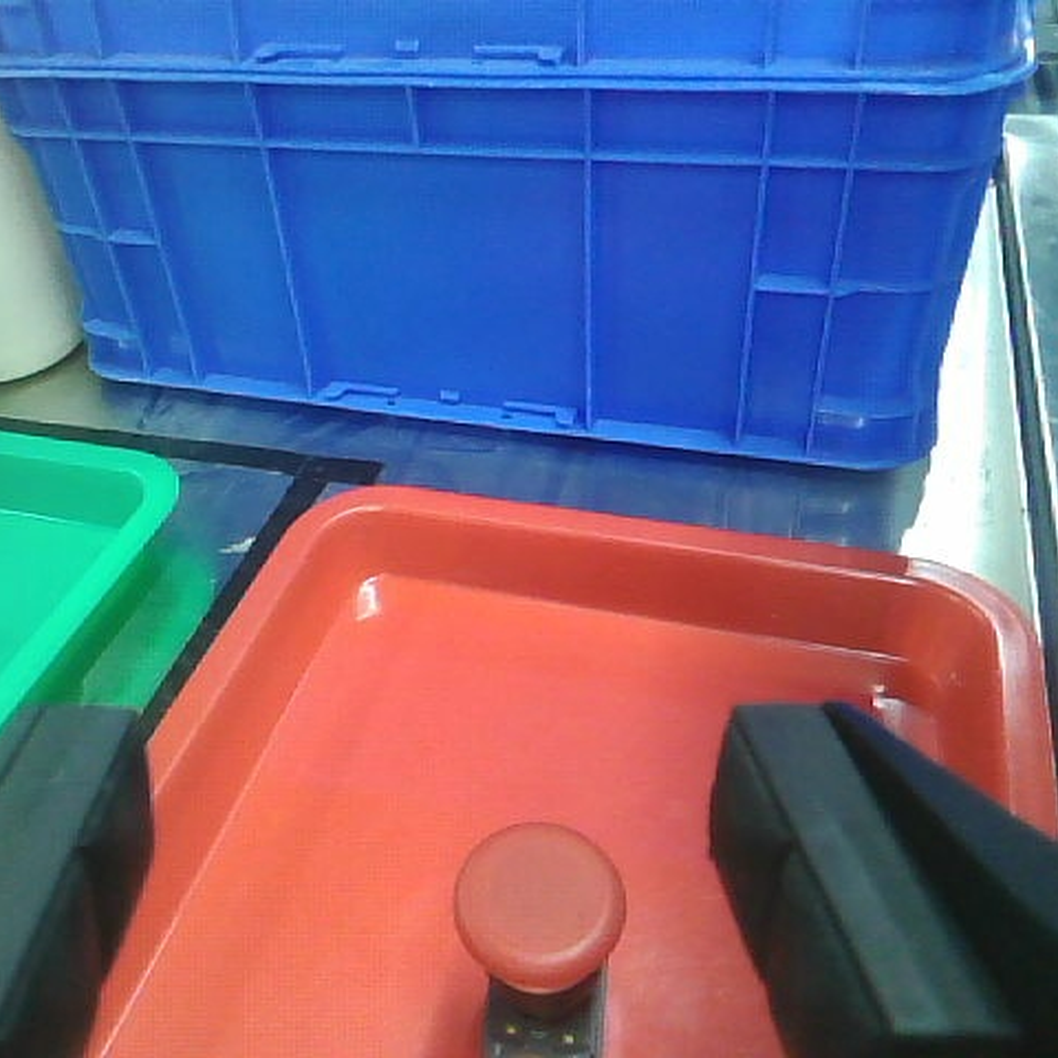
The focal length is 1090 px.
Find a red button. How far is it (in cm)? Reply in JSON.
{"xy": [541, 902], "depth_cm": 23.9}
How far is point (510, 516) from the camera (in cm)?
41.2
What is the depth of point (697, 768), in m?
0.352
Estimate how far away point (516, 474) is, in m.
0.482
